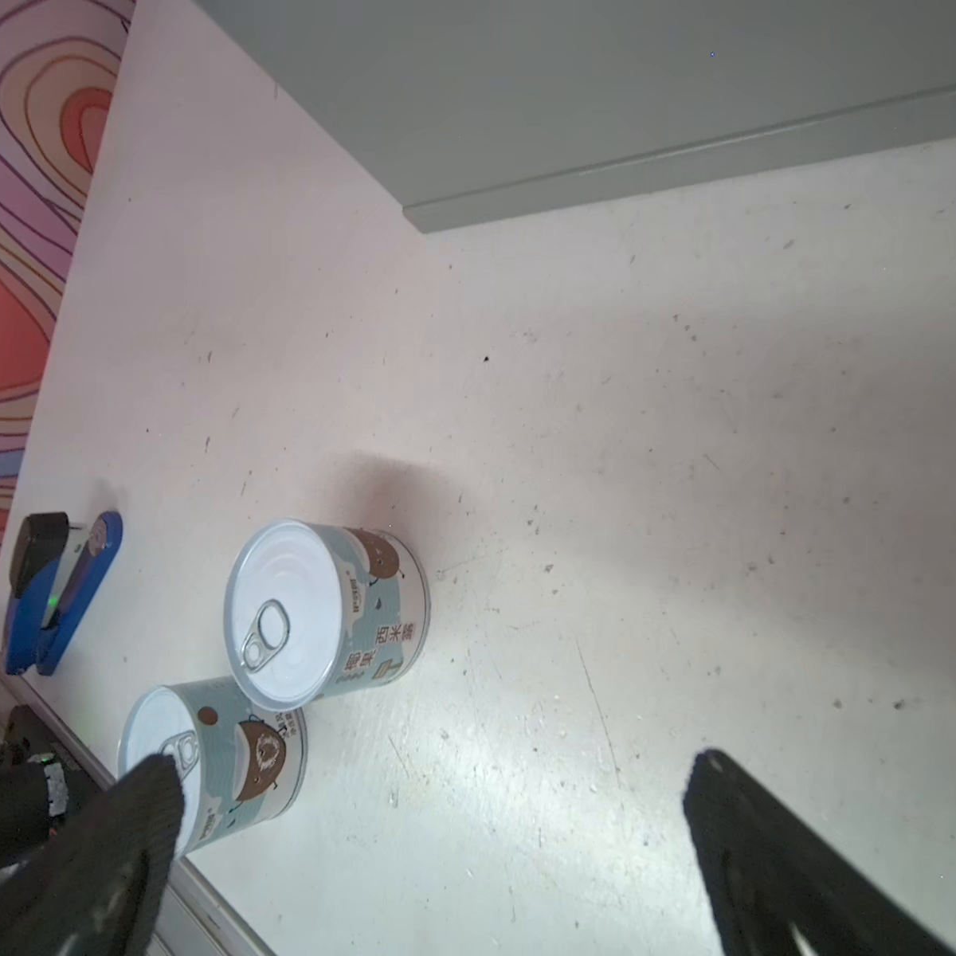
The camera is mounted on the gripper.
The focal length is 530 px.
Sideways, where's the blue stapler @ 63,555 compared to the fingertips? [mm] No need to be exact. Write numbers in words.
left two hundred eighty-one millimetres

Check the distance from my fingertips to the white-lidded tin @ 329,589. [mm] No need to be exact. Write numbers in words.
one hundred thirty millimetres

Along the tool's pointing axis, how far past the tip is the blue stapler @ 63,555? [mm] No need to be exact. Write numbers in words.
two hundred eighty-four millimetres

